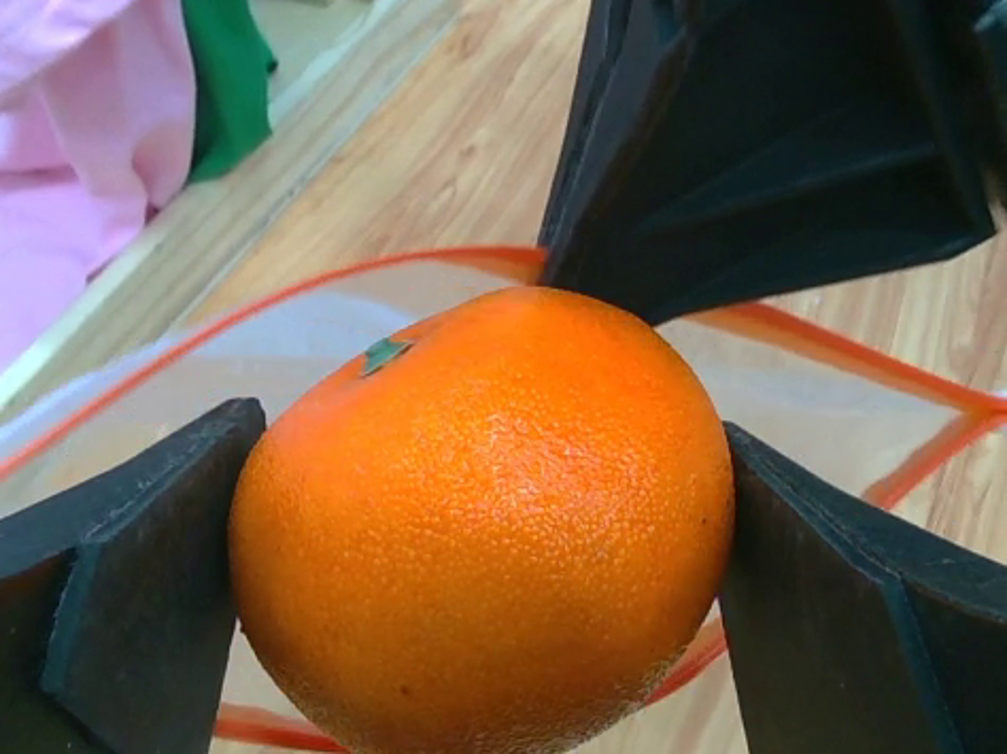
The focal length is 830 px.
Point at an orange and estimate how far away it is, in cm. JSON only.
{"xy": [483, 521], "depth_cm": 9.6}
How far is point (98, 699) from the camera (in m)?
0.087
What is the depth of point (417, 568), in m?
0.095
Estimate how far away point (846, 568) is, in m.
0.090
